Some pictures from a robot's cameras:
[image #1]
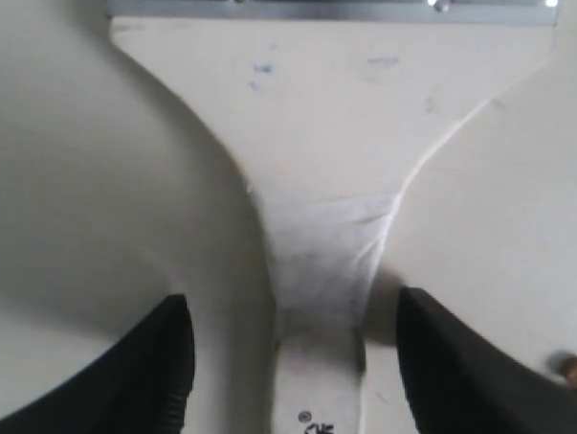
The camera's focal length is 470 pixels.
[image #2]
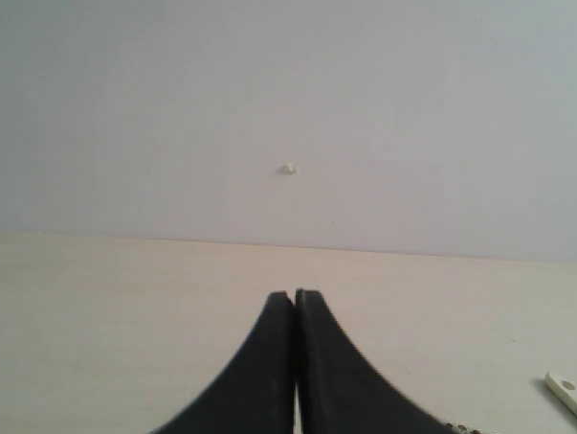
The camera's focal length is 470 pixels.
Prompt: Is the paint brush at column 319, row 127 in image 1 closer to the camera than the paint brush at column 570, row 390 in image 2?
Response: Yes

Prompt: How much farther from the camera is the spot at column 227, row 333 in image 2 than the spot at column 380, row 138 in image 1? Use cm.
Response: 40.6 cm

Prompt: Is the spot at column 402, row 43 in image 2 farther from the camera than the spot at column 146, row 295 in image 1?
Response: Yes

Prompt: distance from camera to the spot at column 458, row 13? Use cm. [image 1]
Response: 9.4 cm

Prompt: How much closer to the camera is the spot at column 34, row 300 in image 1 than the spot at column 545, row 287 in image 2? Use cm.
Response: 59.3 cm

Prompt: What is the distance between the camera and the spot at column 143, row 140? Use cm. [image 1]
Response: 11.3 cm

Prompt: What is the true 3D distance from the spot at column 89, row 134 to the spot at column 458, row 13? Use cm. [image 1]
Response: 8.7 cm

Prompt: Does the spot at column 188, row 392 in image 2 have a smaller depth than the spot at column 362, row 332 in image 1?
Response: No

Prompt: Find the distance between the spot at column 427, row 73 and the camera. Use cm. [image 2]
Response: 63.4 cm

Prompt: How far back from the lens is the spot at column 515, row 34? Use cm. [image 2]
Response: 62.4 cm

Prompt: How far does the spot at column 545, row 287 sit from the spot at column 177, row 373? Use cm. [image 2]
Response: 56.1 cm

